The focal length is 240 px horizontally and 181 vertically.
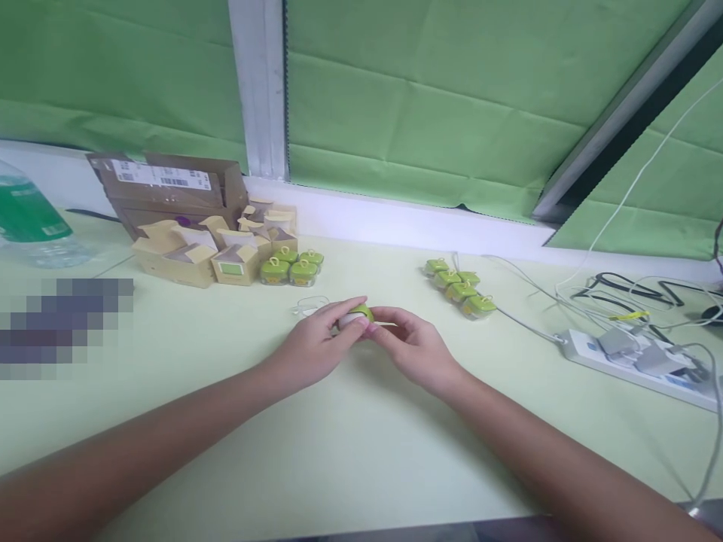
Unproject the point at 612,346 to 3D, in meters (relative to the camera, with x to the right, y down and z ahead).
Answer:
(0.416, 0.167, 0.375)

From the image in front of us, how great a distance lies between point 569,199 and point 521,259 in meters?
0.260

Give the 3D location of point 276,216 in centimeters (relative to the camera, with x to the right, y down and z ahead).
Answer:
(-16.5, -14.2, 48.2)

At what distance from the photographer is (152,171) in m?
0.393

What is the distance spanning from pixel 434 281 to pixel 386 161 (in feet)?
1.357

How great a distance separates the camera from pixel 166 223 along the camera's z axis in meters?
0.382

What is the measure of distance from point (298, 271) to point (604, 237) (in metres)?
0.898

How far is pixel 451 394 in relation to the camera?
228 mm

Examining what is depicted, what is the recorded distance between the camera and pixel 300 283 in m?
0.445

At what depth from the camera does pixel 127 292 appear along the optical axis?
40.8cm

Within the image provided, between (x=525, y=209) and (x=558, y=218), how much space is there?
12.8 cm

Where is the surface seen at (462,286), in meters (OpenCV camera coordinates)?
(0.195, 0.040, 0.454)

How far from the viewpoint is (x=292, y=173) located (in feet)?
2.012

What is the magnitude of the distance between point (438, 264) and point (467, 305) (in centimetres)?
14.1

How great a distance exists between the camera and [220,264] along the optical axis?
0.399 metres

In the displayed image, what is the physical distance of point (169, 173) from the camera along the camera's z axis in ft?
1.301

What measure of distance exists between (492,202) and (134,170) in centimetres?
80.1

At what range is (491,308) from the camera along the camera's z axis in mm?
420
